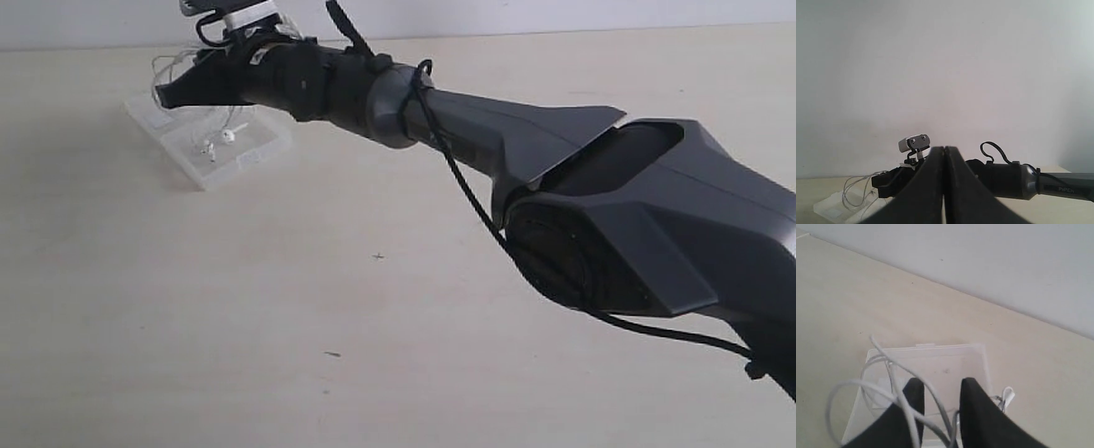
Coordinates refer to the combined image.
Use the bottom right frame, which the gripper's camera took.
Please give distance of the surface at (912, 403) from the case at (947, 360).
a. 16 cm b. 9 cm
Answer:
a
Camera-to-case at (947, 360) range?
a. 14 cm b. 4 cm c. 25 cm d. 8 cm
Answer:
c
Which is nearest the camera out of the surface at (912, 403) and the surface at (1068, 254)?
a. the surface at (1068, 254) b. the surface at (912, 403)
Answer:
b
